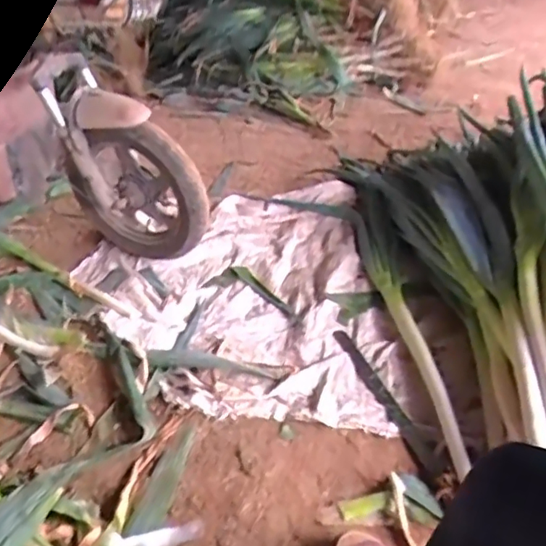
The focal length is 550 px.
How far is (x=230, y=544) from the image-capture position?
783 millimetres

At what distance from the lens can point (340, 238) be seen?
51.92 inches

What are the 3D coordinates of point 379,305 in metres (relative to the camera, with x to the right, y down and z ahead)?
(0.218, 0.067, 1.131)

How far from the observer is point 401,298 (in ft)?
3.665

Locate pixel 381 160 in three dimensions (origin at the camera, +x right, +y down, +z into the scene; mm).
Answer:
(317, -329, 1622)

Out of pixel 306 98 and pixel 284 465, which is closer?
pixel 284 465

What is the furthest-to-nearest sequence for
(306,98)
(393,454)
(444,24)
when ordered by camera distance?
(444,24)
(306,98)
(393,454)

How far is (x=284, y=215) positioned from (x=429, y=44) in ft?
4.368

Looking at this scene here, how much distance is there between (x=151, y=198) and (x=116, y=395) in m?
0.454

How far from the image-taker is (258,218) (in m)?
1.416

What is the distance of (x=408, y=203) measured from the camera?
4.227 ft

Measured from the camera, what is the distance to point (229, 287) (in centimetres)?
124.7

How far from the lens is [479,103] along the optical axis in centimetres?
191.7

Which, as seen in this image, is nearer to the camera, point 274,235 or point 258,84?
point 274,235

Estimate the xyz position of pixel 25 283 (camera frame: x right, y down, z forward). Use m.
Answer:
(-0.559, 0.024, 1.253)

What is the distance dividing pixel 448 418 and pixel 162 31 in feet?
6.911

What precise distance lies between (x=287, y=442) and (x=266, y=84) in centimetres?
154.8

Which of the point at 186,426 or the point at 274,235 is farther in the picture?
the point at 274,235

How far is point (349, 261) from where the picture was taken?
4.120 feet

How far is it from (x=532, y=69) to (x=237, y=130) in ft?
4.085

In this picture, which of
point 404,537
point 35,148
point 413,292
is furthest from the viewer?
point 35,148

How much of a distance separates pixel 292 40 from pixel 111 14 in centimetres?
138.5

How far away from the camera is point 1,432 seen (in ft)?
3.157
